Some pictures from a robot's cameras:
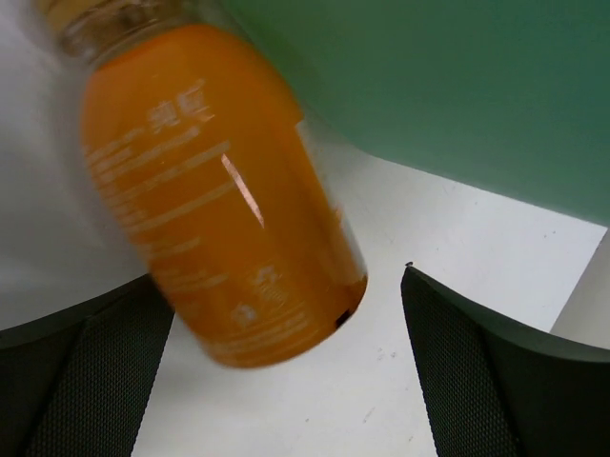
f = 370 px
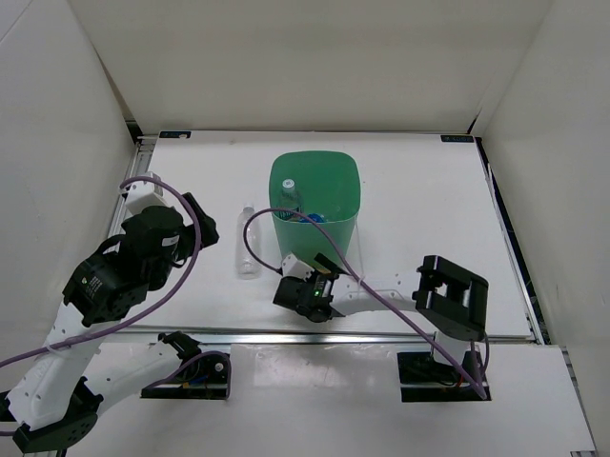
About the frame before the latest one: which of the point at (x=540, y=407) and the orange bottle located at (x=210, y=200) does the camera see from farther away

The orange bottle located at (x=210, y=200) is further.

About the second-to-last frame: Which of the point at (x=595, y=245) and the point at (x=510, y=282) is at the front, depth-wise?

I'd say the point at (x=510, y=282).

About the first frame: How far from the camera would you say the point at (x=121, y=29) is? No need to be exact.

3 inches, roughly.

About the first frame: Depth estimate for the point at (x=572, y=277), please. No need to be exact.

It's about 20 inches away.

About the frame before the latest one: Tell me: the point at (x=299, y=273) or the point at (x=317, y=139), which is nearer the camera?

The point at (x=299, y=273) is closest.

